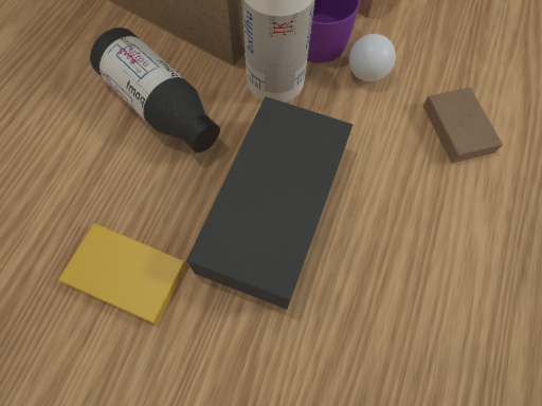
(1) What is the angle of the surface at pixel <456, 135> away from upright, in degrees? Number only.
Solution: 89
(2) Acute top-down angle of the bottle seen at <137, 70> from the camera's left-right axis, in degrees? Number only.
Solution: 46
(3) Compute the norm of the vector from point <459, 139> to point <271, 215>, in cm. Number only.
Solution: 18.7
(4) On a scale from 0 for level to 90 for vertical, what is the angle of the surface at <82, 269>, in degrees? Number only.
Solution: 0
